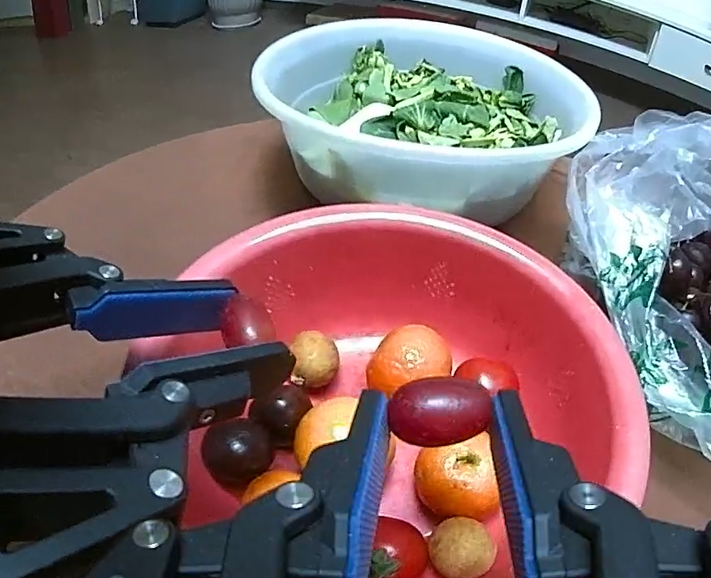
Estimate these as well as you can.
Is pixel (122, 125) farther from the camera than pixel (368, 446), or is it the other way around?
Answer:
pixel (122, 125)
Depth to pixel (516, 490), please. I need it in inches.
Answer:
3.0
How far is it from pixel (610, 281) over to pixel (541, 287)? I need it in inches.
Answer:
1.4
